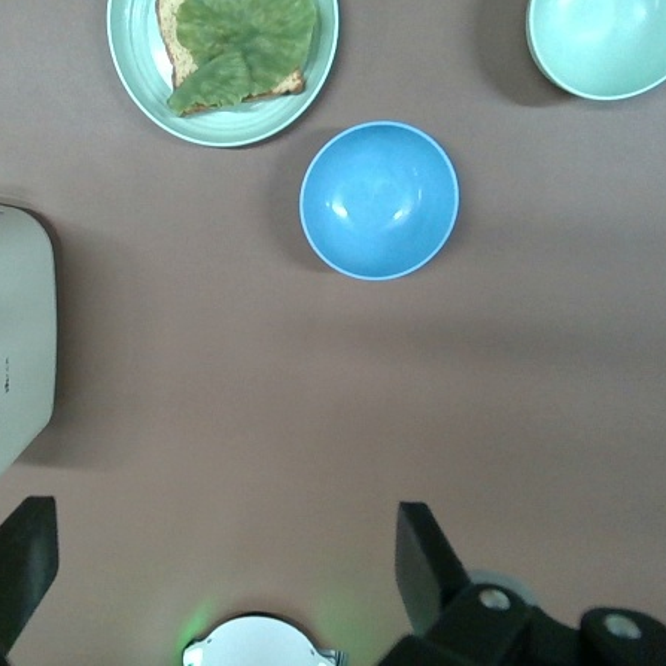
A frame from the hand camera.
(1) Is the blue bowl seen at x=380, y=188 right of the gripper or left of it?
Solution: The blue bowl seen at x=380, y=188? right.
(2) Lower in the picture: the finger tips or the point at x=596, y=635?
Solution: The point at x=596, y=635 is lower in the picture.
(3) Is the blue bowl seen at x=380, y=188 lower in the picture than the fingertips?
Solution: No.
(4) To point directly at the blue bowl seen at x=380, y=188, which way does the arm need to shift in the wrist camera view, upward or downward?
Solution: That's a move up.
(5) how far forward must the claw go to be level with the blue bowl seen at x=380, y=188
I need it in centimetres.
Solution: Estimated 37.7cm.
